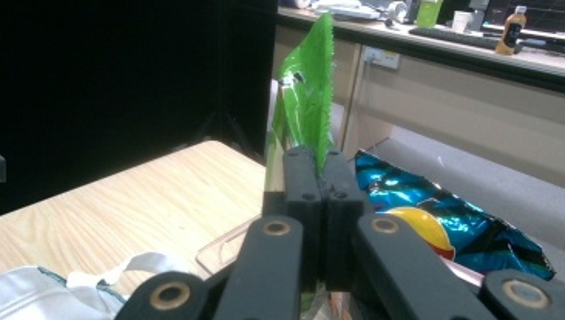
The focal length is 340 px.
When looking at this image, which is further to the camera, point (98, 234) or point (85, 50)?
point (85, 50)

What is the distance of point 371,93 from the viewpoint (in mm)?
1618

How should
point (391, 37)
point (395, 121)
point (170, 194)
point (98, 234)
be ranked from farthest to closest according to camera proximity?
point (395, 121) → point (391, 37) → point (170, 194) → point (98, 234)

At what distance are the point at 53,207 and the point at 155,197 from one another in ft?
0.464

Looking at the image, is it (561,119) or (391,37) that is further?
(561,119)

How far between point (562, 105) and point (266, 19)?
109.5cm

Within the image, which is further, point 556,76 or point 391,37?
point 391,37

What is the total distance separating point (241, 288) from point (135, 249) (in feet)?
1.415

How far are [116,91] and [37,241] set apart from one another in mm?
921

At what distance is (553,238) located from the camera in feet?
4.835

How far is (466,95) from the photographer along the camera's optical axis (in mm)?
1340

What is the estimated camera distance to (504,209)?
63.85 inches

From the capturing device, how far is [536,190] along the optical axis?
1.779 metres

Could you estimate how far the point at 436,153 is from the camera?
2034mm

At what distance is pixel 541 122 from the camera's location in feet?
3.964

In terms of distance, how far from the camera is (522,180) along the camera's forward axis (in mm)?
1856

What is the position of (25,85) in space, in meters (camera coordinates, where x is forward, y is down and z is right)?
(1.012, -0.229, -0.792)

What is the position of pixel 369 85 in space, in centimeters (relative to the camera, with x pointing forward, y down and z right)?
(160.6, -35.6, 41.7)

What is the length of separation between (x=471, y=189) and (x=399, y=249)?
1.945 meters

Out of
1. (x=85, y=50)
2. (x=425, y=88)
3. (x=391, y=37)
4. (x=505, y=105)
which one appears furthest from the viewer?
(x=425, y=88)

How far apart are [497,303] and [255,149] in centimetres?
157.0

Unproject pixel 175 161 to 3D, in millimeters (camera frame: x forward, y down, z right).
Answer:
(614, 2, -197)

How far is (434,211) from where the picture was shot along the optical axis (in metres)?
0.245
